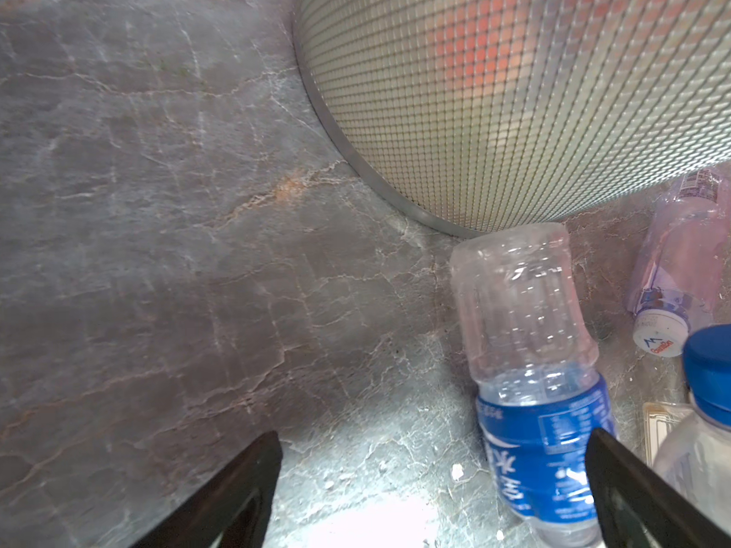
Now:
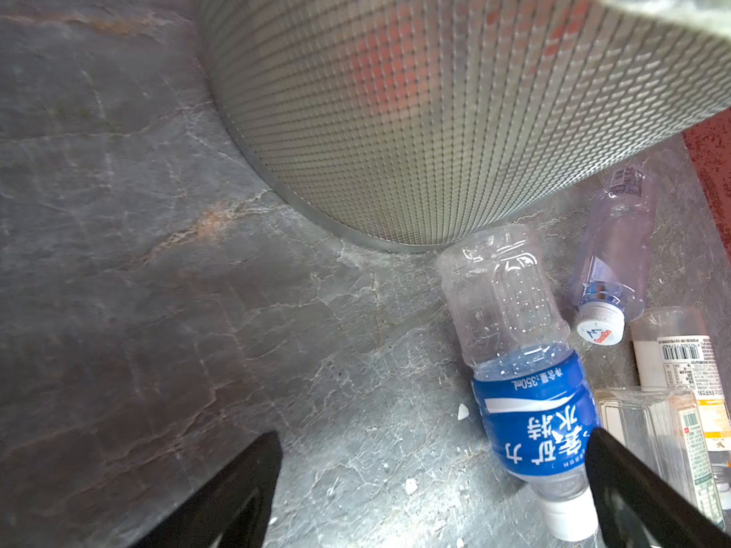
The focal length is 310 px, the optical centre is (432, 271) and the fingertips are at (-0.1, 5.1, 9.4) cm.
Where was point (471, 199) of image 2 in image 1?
[547, 189]
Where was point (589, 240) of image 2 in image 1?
[650, 244]
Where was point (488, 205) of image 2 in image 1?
[566, 196]
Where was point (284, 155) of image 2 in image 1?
[363, 126]
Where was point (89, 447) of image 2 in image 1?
[174, 390]
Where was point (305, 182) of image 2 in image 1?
[380, 156]
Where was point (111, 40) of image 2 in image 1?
[208, 1]
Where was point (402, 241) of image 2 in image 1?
[468, 225]
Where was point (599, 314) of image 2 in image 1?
[660, 323]
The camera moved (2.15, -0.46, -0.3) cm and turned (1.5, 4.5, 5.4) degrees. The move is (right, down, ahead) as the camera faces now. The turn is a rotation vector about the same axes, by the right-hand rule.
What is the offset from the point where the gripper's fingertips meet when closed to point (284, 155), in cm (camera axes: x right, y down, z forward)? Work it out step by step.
Match in image 1: (363, 126)
Lens distortion: small
Corrected for the turn = (363, 126) rotated by (-1.5, -4.5, -5.4) degrees = (325, 141)
Disparity in x = 325 - 284 = 41 px
Pixels from centre = 325 - 432 = -107 px
Depth = (focal length × move right - pixels from centre × move ahead) / disparity = (310 × 2.15 - (-107) × (-0.3)) / 41 = (666.5 - 32.1) / 41 = 634.4 / 41 = 15.5 cm
Right of the camera ≈ -7.4 cm
Down from the camera ≈ -5.4 cm
From the fingertips = (right, down, depth) - fingertips = (-7.4, -5.4, 15.5) - (-0.1, 5.1, 9.4) = (-7.3, -10.5, 6.1) cm
If I closed now, would that point be between the fingertips? no
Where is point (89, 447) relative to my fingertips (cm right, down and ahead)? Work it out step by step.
Match in image 1: (174, 390)
Lens distortion: small
Corrected for the turn = (174, 390) rotated by (-1.5, -4.5, -5.4) degrees = (141, 436)
Disparity in x = 141 - 89 = 52 px
Pixels from centre = 141 - 432 = -291 px
Depth = (focal length × move right - pixels from centre × move ahead) / disparity = (310 × 2.15 - (-291) × (-0.3)) / 52 = (666.5 - 87.3) / 52 = 579.2 / 52 = 11.1 cm
Right of the camera ≈ -12.4 cm
Down from the camera ≈ 5.9 cm
From the fingertips = (right, down, depth) - fingertips = (-12.4, 5.9, 11.1) - (-0.1, 5.1, 9.4) = (-12.3, 0.8, 1.7) cm
If I closed now, would that point be between the fingertips? no
